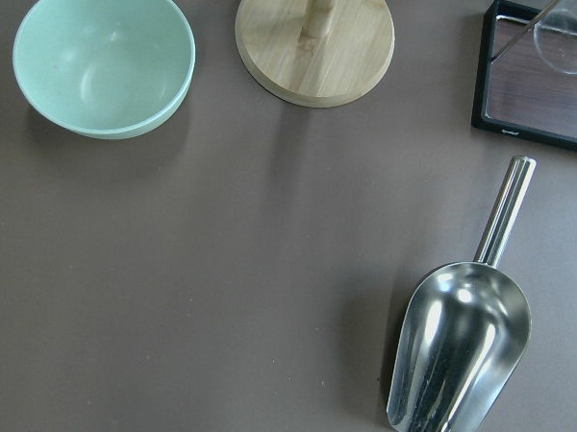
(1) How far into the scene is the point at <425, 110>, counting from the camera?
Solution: 41.9 centimeters.
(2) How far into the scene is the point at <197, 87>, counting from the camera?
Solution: 40.0 centimeters.
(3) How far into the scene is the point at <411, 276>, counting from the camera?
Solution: 38.5 centimeters.
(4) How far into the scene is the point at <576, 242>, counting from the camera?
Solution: 40.8 centimeters.
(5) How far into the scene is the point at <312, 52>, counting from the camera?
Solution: 40.6 centimeters.
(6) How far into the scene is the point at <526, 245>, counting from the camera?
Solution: 40.3 centimeters.
